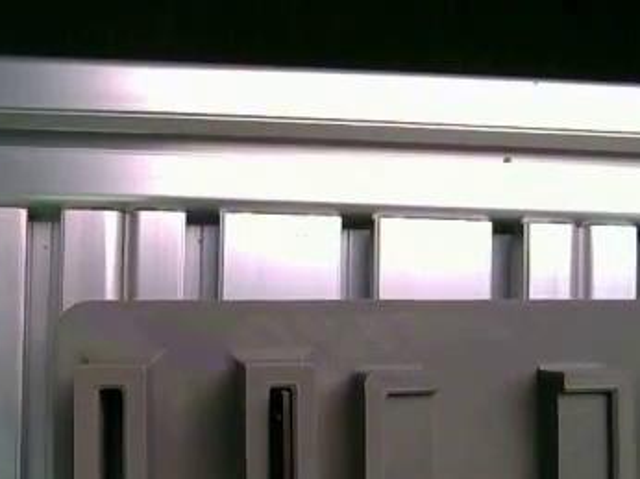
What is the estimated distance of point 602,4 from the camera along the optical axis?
1.122 metres

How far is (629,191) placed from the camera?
20.7 cm

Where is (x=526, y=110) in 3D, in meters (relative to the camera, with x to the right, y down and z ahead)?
(0.053, -0.033, 0.202)

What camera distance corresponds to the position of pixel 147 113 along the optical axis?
0.184 meters

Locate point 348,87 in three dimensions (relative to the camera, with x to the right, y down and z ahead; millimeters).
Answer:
(7, -38, 194)

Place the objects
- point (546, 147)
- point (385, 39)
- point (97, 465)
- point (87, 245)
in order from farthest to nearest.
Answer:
1. point (385, 39)
2. point (546, 147)
3. point (87, 245)
4. point (97, 465)

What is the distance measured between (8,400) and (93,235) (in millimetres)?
46

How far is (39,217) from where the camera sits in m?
0.179

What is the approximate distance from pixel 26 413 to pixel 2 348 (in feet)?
0.056

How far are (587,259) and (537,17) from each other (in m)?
0.979

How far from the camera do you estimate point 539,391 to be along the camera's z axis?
0.187 metres

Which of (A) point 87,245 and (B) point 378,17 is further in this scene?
(B) point 378,17

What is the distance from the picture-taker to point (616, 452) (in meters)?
0.177

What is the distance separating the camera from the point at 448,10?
1.078 metres

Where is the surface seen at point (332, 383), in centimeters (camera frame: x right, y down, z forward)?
(0.3, 3.5, 17.8)

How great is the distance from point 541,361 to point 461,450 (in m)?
0.030

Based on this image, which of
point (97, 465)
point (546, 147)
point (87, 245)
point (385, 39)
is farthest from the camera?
point (385, 39)

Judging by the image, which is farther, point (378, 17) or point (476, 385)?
point (378, 17)

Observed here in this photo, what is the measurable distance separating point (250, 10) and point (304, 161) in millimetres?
886

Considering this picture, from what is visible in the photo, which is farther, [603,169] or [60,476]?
[603,169]

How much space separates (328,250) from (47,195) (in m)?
0.072

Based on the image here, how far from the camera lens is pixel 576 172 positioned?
205 mm

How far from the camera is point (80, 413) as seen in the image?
5.79 inches
